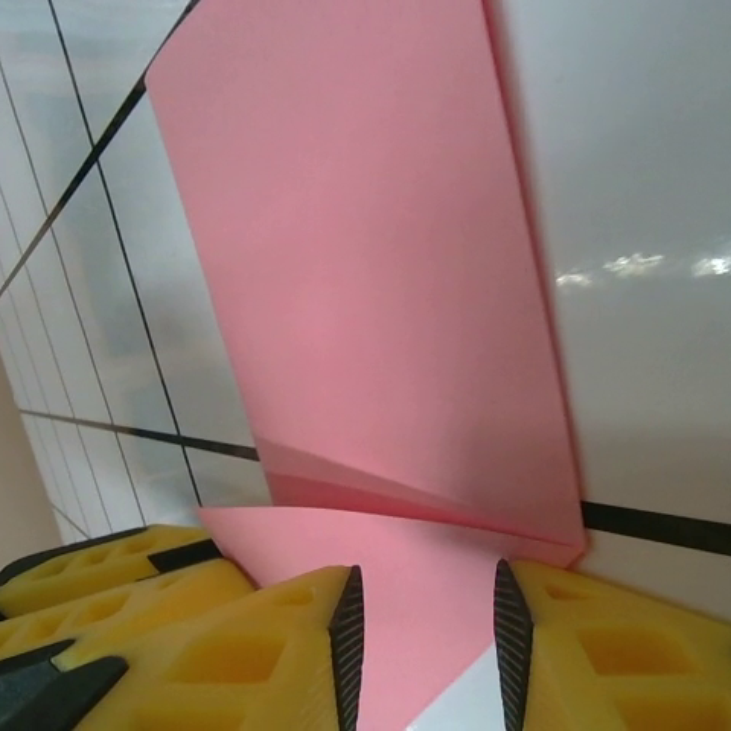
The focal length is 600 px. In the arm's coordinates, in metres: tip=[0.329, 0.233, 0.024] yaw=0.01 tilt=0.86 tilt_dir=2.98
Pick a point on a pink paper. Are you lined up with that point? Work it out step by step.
Pink paper: pixel (334, 130)
Going straight down, the gripper lands at: (480, 563)
Offset right in the picture ≈ -0.031 m
Offset up in the picture ≈ 0.068 m
Picture right, in the arm's axes = (cos(yaw), sin(yaw)) = (cos(0.01), sin(0.01)) = (1.000, 0.010)
Picture up, in the arm's axes = (-sin(yaw), cos(yaw)) = (-0.010, 1.000)
Move = offset right × picture right + offset up × picture up = -0.031 × (1.000, 0.010) + 0.068 × (-0.010, 1.000) = (-0.032, 0.068) m
New position = tip + move = (0.329, 0.233) + (-0.032, 0.068) = (0.297, 0.301) m
Length of the move = √((-0.032)² + 0.068²) = 0.075 m
Lined up (within 0.02 m)? 0.075 ≥ 0.02, so no
